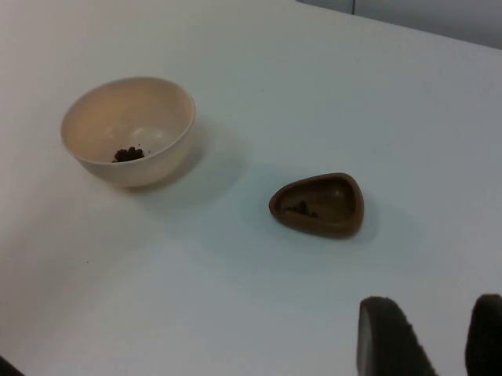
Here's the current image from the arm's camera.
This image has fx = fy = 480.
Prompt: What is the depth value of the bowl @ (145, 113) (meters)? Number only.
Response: 0.584

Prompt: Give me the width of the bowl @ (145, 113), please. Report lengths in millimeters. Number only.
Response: 138

